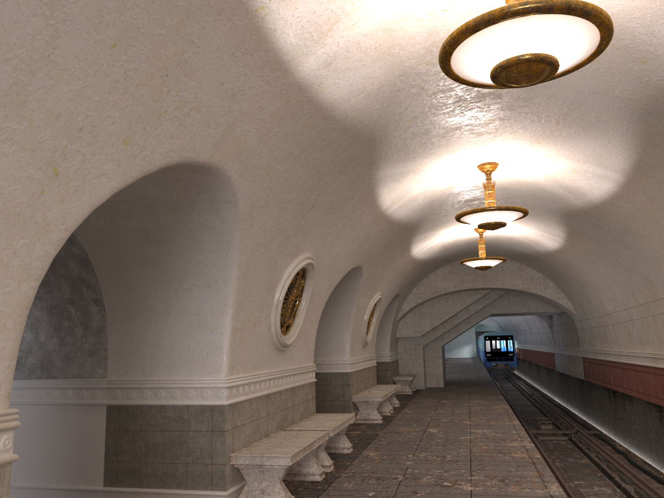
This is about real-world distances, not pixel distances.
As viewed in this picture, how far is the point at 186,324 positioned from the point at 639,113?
4934 millimetres

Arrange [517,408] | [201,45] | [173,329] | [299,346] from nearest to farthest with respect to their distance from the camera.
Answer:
[201,45]
[173,329]
[299,346]
[517,408]

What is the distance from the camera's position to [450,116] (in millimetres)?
6317

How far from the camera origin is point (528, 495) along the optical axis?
18.6 feet

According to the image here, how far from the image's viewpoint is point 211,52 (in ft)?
11.3

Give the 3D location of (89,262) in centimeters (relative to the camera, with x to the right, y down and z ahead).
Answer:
(-240, 13, 569)

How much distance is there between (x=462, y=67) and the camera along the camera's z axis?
11.8 ft

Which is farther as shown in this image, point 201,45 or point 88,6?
point 201,45

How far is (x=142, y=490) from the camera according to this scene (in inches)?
218

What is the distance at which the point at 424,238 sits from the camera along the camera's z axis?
12324 millimetres

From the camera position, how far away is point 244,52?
3671 millimetres

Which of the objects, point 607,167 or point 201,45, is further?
point 607,167

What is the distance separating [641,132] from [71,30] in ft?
18.3

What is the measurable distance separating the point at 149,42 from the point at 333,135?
2.64 m

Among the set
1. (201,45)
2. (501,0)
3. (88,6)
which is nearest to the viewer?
(88,6)

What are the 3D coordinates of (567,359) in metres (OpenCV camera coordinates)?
(8.10, 3.80, 19.77)

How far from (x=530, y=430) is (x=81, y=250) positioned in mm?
13661

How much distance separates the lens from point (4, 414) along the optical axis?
9.40ft

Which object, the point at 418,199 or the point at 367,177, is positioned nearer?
the point at 367,177

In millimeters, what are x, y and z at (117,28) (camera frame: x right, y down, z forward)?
(-1053, -1078, 2817)

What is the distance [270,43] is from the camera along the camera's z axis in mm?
3770

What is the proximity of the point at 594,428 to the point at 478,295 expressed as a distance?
493cm

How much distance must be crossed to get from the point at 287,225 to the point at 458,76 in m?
2.84
